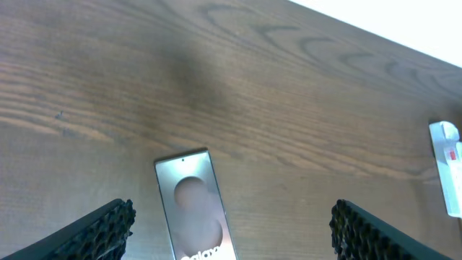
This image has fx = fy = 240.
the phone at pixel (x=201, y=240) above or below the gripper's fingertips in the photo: below
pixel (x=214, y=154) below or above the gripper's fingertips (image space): above
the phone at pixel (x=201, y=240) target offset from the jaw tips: left: 4.1 cm, then down: 18.8 cm, then forward: 13.7 cm
